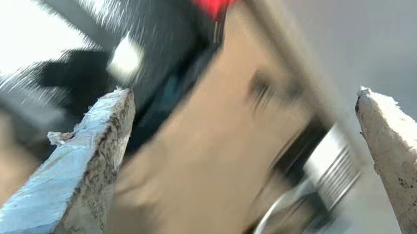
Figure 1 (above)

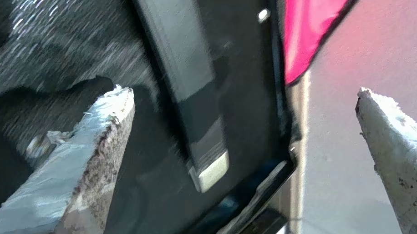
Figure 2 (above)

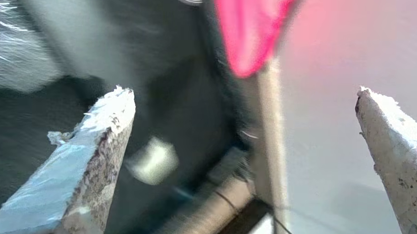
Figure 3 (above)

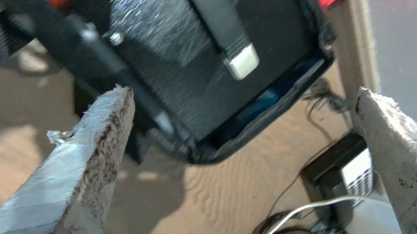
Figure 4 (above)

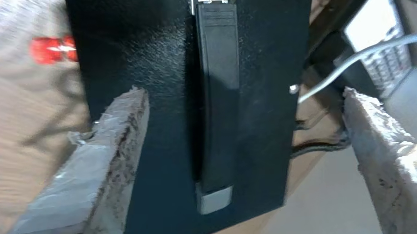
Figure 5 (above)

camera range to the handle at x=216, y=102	8 inches.
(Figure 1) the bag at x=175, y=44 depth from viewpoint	12 inches.
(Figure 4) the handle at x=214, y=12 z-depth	9 inches.
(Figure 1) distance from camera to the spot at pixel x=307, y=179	24 inches.
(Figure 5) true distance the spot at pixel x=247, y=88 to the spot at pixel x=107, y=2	4 inches.
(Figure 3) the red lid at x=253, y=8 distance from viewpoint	12 inches.
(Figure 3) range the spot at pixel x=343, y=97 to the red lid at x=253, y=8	6 inches.
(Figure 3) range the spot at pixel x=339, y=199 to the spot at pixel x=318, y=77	9 inches.
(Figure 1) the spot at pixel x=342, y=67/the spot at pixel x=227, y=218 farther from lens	The spot at pixel x=227, y=218.
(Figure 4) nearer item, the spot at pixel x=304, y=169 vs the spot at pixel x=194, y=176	The spot at pixel x=194, y=176.
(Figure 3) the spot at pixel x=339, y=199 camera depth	18 inches.
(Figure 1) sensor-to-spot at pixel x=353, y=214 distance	26 inches.
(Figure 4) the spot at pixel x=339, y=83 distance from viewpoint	22 inches.
